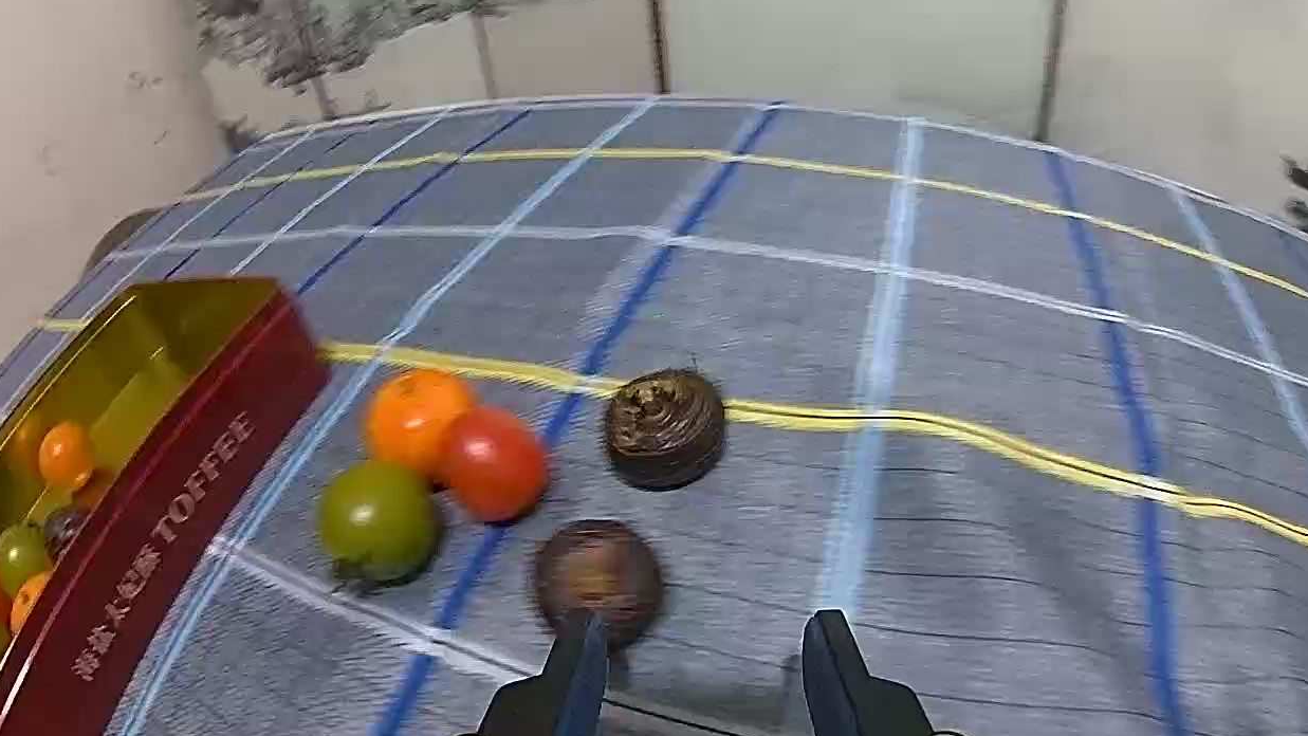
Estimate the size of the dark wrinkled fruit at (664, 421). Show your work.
Real size ≈ 3.7 cm
Edges: (664, 369), (664, 489)
Size in pixels = 489 − 369 = 120 px
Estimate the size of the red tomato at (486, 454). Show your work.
Real size ≈ 3.5 cm
Edges: (458, 416), (528, 510)
Size in pixels = √((528 − 458)² + (510 − 416)²) = 117 px
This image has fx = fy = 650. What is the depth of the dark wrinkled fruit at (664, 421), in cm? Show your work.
Distance from the camera = focal length × real size / size in pixels = 650 × 3.7 / 120 = 20.0 cm
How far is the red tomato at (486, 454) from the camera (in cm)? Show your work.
Distance from the camera = focal length × real size / size in pixels = 650 × 3.5 / 117 = 19.4 cm
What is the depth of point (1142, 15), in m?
0.462
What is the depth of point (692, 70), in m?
0.744
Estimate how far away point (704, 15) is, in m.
0.679
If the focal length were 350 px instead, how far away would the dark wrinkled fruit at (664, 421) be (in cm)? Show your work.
Distance from the camera = focal length × real size / size in pixels = 350 × 3.7 / 120 = 10.8 cm
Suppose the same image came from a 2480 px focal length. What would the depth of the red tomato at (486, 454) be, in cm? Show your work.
Distance from the camera = focal length × real size / size in pixels = 2480 × 3.5 / 117 = 74.2 cm
